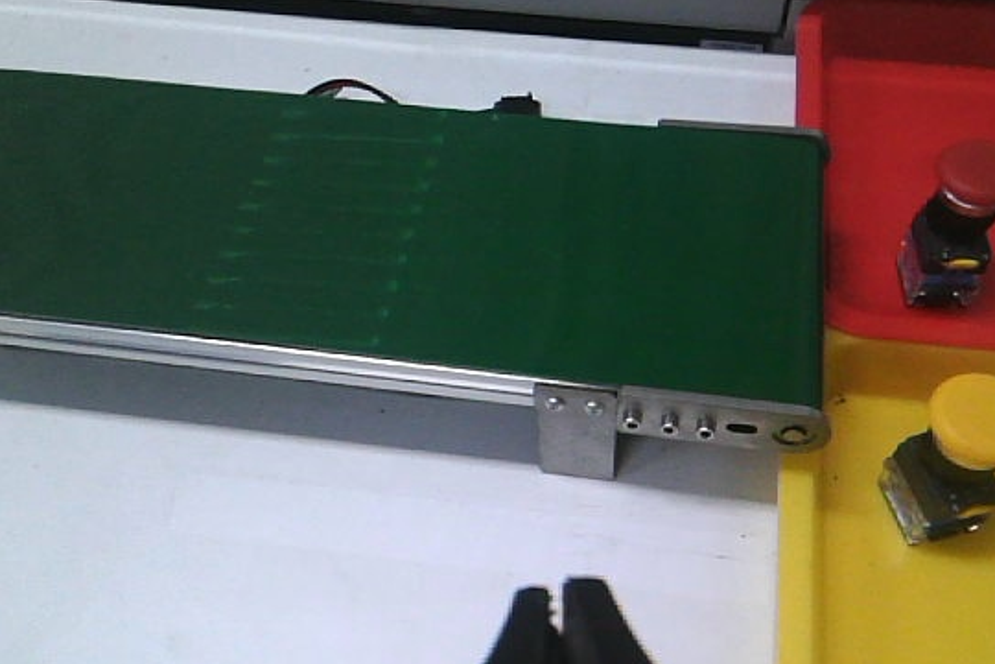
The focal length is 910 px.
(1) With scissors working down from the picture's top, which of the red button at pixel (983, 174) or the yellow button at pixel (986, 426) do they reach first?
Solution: The red button
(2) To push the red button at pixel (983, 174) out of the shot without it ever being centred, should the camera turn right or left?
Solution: Left
